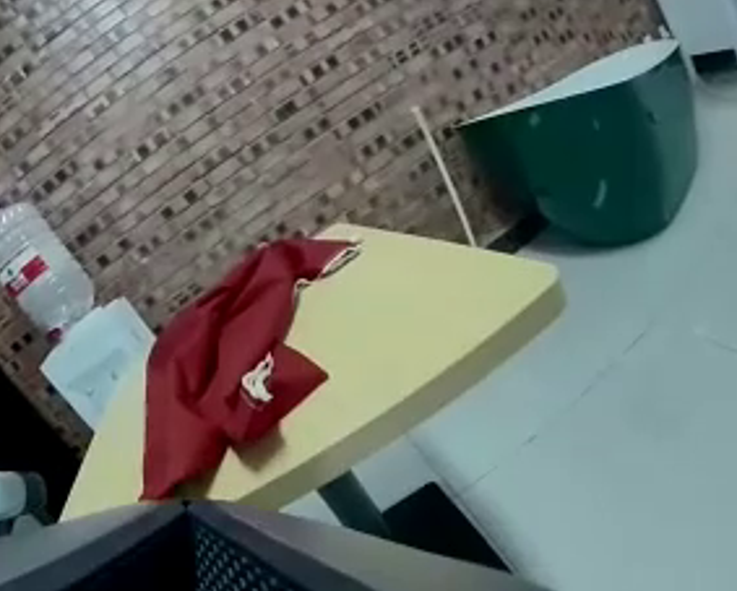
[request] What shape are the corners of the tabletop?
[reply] Rounded
[request] If I'm looking through this camera, how far away is point (326, 199)? In cm, please. Format: JSON
[reply] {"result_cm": 156.4}
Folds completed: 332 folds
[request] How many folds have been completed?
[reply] 332 folds
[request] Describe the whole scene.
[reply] A crumpled red cloth with a white patch lies on a pale yellow table, seen at a tilt. Behind it are a patterned brick-like wall, a water dispenser with a clear bottle, and a large dark green tub-like object with a white top edge. The floor is pale, and a dark mesh-patterned part shows at the bottom of the view.
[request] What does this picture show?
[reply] It shows a tilted view of a red piece of fabric lying on a light yellow table in a room with a brick-patterned wall.
